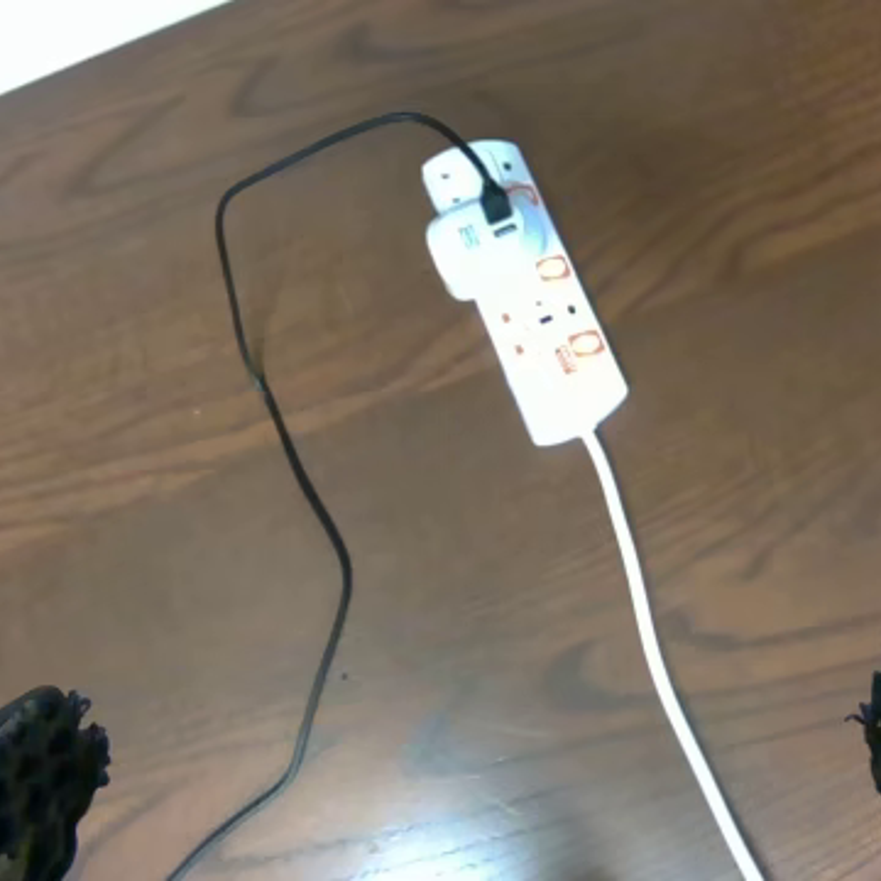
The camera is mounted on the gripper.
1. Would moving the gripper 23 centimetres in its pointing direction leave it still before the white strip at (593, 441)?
Yes
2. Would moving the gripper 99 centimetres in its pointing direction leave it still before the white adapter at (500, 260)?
No
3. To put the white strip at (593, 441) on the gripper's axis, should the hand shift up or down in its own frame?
down
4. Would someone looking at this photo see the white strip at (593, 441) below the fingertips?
No
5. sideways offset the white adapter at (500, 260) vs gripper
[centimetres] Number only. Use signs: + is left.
-2.5
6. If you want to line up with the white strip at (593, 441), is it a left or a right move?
right
